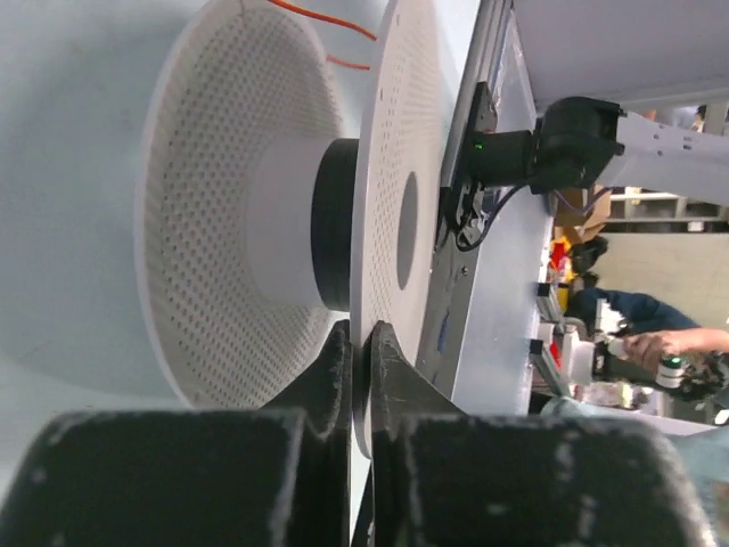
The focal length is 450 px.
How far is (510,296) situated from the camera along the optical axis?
74.2 cm

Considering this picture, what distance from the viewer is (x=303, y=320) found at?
22.5cm

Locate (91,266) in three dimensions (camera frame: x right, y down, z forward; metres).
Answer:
(-0.108, -0.004, 0.172)

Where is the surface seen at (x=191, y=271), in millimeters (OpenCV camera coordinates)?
(-60, -2, 150)

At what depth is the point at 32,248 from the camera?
6.09 inches

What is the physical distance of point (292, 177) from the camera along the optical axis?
0.578ft

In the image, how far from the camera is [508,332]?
740 millimetres

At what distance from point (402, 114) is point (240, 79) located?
62 mm

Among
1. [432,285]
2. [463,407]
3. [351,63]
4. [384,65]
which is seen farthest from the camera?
[463,407]

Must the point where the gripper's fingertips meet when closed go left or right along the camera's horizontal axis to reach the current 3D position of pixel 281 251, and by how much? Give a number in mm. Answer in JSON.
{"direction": "left", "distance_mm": 32}

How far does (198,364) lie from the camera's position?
0.510 feet

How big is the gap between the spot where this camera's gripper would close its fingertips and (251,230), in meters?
0.06

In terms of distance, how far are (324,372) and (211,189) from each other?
8.8 cm

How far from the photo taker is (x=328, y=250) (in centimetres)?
17.2

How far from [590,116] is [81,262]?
0.45 meters

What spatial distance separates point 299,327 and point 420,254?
72 millimetres

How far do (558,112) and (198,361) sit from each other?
436mm

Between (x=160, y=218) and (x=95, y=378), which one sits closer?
(x=160, y=218)

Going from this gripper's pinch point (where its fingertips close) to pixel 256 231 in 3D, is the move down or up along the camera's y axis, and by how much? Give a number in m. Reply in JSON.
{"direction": "up", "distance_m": 0.036}

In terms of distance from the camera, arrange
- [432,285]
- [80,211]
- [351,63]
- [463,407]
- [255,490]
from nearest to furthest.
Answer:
[255,490]
[80,211]
[351,63]
[432,285]
[463,407]

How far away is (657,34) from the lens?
66.6 centimetres

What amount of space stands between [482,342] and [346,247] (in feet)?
1.59

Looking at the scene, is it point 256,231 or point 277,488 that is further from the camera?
point 256,231

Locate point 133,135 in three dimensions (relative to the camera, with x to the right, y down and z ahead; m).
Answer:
(-0.097, -0.059, 0.183)

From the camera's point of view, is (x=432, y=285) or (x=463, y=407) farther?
(x=463, y=407)

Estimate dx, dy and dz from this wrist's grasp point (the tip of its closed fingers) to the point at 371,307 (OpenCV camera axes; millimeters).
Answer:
(3, -9, -18)

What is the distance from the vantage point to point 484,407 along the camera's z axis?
2.118 ft
